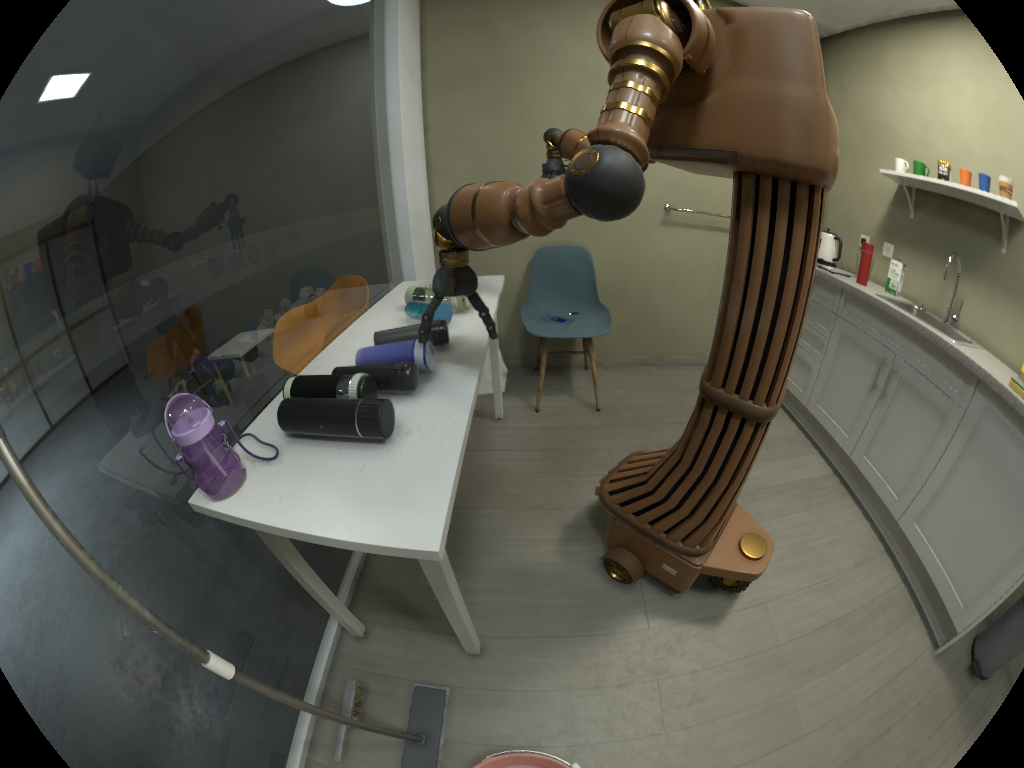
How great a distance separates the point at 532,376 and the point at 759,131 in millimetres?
1960

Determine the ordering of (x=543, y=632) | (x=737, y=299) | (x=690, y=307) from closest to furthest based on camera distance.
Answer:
1. (x=737, y=299)
2. (x=543, y=632)
3. (x=690, y=307)

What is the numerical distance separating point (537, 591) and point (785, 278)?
3.658ft

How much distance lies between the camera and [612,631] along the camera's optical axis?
88.0cm

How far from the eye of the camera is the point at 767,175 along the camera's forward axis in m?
0.417

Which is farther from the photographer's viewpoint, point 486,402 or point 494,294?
point 486,402

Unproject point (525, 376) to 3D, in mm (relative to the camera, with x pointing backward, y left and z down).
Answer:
(-2276, -87, -48)

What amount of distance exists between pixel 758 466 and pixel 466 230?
1702mm

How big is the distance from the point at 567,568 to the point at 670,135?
49.62 inches

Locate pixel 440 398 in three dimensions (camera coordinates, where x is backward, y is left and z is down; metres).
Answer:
(-0.696, 0.143, 0.029)

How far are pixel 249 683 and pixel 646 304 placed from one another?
2435mm

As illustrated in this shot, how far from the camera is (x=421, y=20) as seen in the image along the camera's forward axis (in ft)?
4.010

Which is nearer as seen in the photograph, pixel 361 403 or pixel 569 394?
pixel 361 403

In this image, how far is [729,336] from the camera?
0.603 metres

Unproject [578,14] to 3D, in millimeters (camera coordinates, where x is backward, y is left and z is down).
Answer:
(-1190, -379, -2108)

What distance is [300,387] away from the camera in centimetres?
62.8

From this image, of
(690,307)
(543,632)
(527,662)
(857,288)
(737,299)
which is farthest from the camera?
(690,307)

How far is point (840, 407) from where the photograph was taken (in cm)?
125.1

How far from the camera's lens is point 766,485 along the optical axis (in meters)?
1.305

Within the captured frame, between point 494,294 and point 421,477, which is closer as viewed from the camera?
point 421,477

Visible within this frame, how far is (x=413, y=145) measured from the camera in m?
1.494

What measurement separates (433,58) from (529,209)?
76.75 inches

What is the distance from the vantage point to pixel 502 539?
4.033ft
